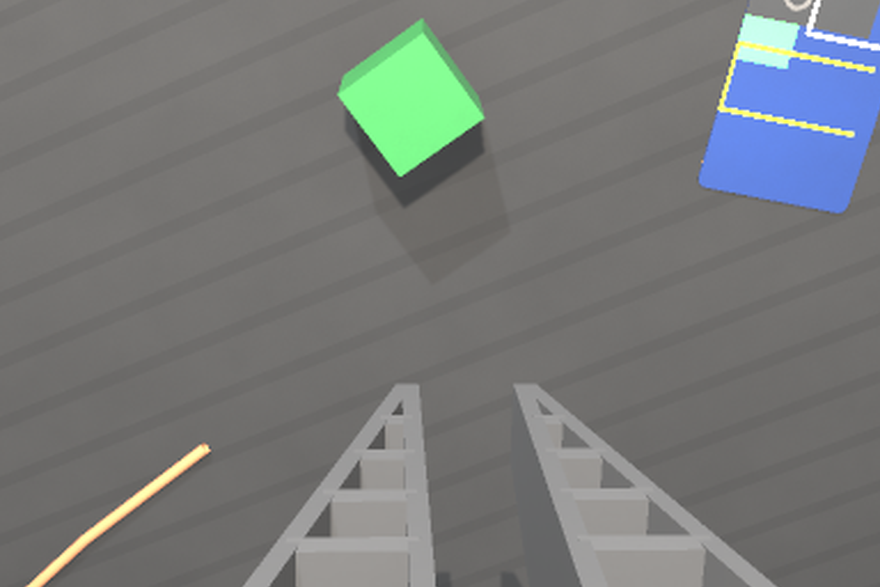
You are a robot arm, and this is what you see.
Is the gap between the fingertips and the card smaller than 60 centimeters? Yes.
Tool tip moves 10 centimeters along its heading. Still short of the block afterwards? Yes.
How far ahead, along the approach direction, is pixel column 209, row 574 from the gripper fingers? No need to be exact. 23 centimeters.
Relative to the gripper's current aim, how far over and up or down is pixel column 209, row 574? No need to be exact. Left: 8 centimeters / down: 19 centimeters.
